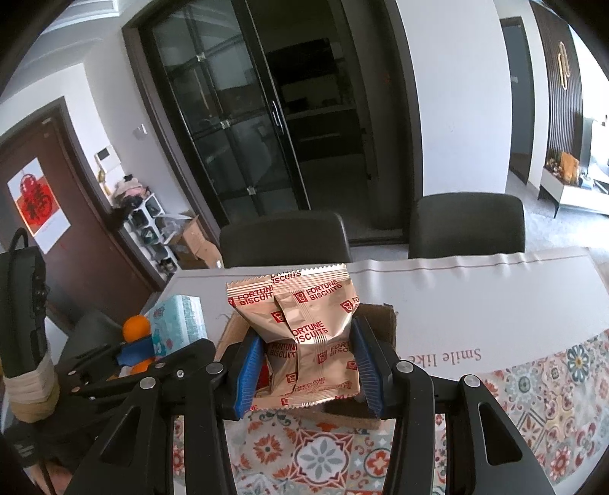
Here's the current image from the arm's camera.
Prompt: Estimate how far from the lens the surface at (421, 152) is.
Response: 103.5 cm

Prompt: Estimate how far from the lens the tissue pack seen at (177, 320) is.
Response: 14.4 cm

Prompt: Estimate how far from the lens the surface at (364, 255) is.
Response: 157.9 cm

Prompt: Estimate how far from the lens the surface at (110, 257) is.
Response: 144.1 cm

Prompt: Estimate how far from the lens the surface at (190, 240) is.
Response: 159.9 cm

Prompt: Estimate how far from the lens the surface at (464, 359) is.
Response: 32.3 cm

